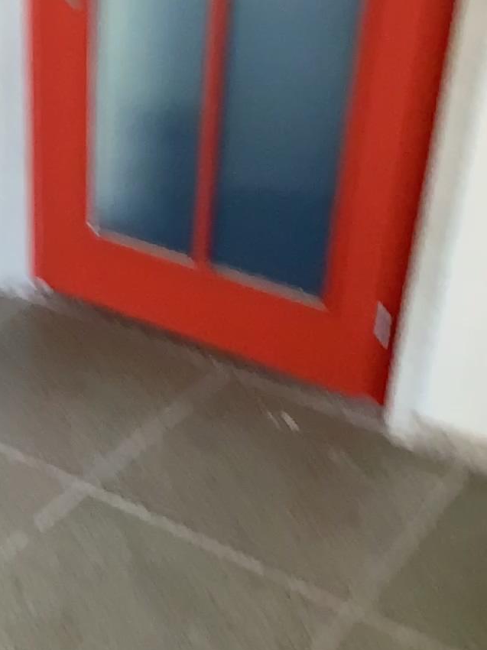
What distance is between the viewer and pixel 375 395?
3117 mm

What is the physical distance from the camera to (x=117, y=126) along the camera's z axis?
361 centimetres

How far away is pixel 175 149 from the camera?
3580mm

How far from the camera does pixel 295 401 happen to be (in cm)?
316

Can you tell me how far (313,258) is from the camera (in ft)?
10.1

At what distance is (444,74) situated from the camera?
2659 mm

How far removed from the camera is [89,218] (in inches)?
140

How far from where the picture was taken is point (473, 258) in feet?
9.09

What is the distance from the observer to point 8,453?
2.86 m
